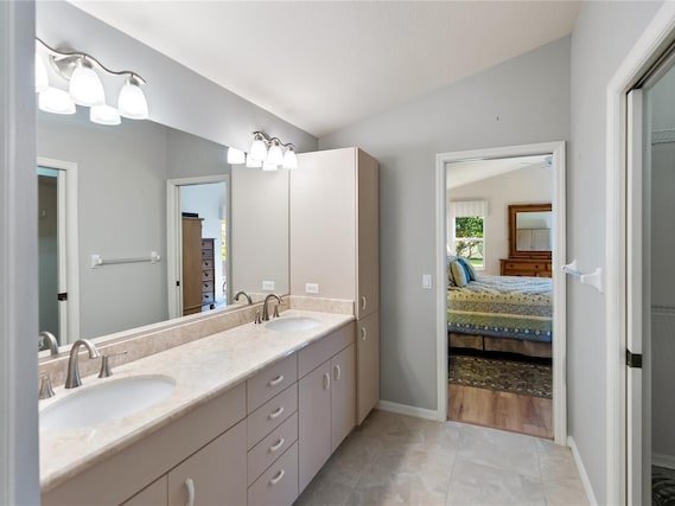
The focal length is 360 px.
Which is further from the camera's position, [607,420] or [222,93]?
[222,93]

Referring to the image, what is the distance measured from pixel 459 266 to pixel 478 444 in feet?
8.11

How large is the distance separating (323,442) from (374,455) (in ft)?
1.45

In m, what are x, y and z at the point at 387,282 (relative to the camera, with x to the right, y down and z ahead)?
(0.40, 0.23, 2.83)

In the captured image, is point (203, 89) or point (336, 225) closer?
point (203, 89)

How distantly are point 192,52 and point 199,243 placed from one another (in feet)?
3.19

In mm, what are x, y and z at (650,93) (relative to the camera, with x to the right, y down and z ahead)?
(1176, -601, 1297)

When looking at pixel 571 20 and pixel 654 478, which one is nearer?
pixel 654 478

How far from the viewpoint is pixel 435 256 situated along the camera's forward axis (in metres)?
2.63

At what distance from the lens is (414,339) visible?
2744 millimetres

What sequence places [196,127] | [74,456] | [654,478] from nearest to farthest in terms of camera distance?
[74,456], [654,478], [196,127]

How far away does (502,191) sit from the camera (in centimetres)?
669

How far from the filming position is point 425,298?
2.69 metres

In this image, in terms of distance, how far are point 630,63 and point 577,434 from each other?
6.75 feet

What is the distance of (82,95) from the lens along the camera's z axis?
4.57 feet

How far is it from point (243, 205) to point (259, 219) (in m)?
0.15

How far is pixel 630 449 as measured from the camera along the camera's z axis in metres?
1.35

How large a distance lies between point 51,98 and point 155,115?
0.44 m

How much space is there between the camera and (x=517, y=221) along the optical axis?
6.56m

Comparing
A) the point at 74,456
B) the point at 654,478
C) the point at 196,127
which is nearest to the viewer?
the point at 74,456

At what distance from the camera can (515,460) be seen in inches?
85.3

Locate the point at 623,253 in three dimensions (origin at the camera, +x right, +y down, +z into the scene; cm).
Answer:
(112, 0, 135)

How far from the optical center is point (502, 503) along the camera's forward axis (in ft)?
5.99
